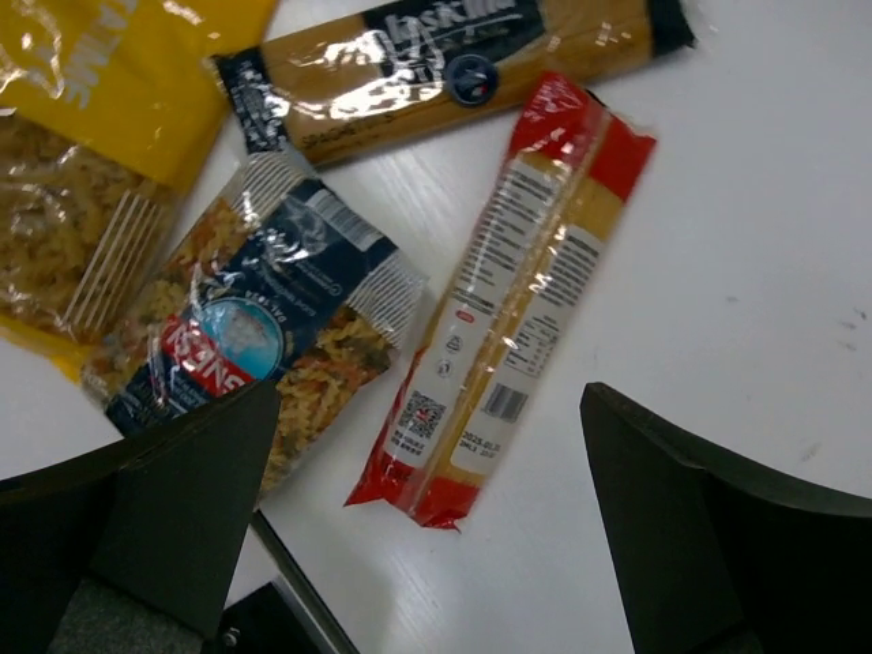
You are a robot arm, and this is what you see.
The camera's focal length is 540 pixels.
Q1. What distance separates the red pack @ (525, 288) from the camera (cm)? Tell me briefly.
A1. I'd say 31.6 centimetres.

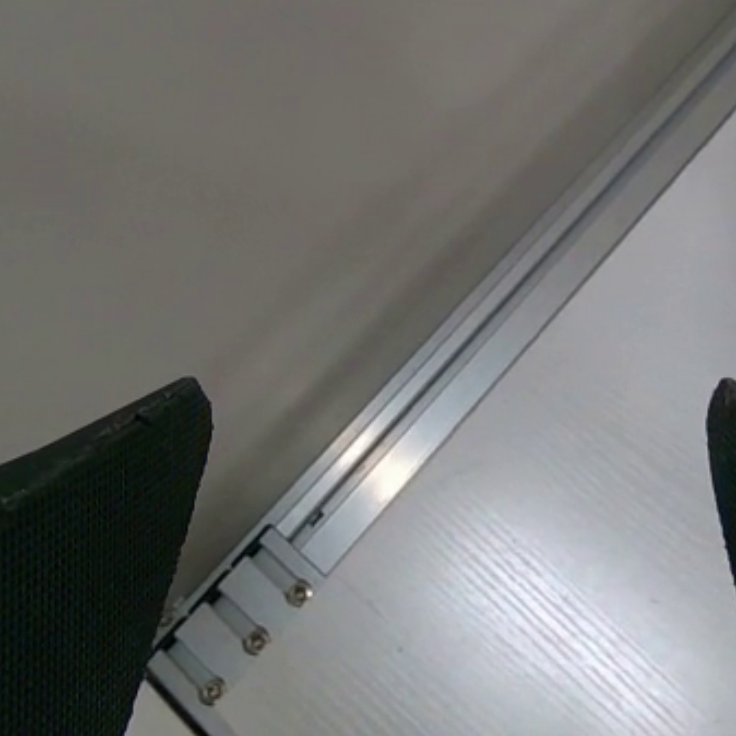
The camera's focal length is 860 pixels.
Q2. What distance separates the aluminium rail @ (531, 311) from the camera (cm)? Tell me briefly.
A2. I'd say 48.3 centimetres.

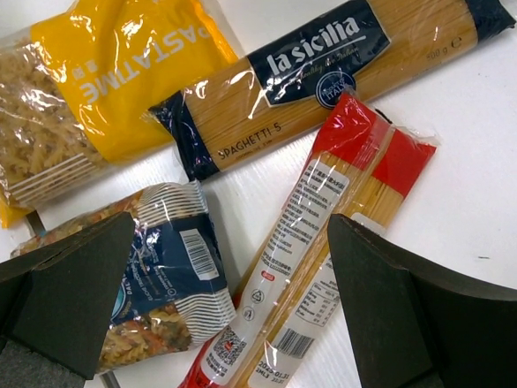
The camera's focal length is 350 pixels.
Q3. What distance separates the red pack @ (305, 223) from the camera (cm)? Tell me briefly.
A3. I'd say 26.7 centimetres.

